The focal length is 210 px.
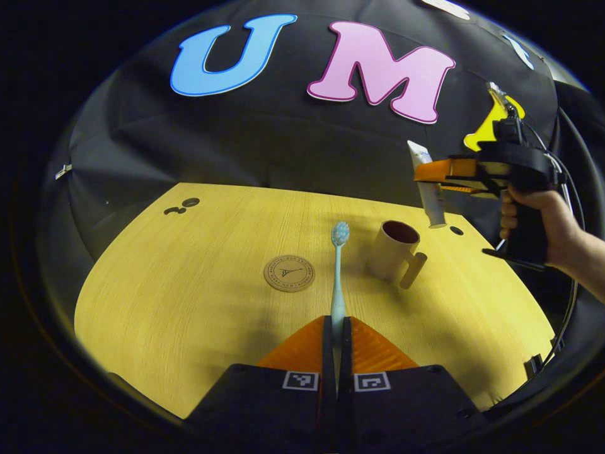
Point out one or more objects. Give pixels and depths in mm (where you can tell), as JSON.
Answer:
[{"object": "toothbrush", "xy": [336, 277]}, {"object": "cup", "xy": [395, 251], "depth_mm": 298}, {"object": "coaster", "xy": [289, 273], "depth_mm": 338}]

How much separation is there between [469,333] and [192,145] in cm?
81.8

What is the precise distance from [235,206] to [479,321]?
627 mm

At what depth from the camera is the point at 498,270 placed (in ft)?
1.175

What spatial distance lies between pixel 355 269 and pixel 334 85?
18.79 inches

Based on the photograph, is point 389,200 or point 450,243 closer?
point 450,243

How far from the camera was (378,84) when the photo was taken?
35.4cm

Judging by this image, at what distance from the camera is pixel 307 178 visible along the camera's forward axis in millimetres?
582

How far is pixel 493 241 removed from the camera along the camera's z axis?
628 mm

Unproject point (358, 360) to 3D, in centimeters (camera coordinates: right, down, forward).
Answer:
(2.4, 7.6, 7.7)

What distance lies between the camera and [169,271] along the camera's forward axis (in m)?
0.302

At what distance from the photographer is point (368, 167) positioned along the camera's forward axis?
539 mm

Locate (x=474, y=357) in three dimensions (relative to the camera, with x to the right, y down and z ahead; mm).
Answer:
(262, 244, 164)

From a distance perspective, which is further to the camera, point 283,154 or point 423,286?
point 283,154

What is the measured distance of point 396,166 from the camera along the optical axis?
0.524 m

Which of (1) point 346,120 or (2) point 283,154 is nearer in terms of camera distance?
(1) point 346,120

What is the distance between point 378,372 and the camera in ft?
0.194

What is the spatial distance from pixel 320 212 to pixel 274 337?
369 mm
